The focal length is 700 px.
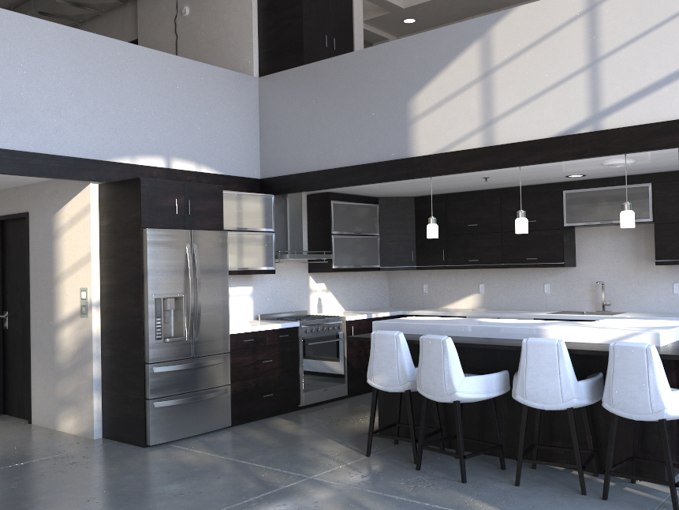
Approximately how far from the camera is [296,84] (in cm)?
723

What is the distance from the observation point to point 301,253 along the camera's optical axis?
761 cm

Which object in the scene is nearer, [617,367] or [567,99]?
[617,367]

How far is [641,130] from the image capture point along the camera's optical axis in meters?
5.00

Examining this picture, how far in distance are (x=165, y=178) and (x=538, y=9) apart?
142 inches

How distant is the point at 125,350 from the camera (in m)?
5.82

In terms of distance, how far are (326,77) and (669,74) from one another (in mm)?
3234

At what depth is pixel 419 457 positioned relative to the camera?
483 cm

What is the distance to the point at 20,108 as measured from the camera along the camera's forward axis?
18.3 ft

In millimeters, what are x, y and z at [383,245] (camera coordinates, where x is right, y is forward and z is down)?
(545, 8623, -121)

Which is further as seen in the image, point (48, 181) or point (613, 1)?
point (48, 181)

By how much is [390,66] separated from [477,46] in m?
0.90

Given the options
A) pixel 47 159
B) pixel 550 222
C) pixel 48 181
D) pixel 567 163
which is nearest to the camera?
pixel 47 159

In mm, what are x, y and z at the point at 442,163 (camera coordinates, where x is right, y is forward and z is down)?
(898, 6066, -798)

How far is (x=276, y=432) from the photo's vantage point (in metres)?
6.09

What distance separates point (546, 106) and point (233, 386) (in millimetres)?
3598

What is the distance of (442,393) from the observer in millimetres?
4638

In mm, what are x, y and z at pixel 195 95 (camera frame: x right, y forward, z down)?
(-1419, 6926, -1571)

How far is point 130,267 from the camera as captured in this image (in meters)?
5.78

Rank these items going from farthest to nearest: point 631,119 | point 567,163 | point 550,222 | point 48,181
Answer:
point 550,222, point 48,181, point 567,163, point 631,119

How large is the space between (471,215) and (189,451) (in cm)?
430

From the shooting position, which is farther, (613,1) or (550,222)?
(550,222)

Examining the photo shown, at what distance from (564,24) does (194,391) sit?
13.8 ft
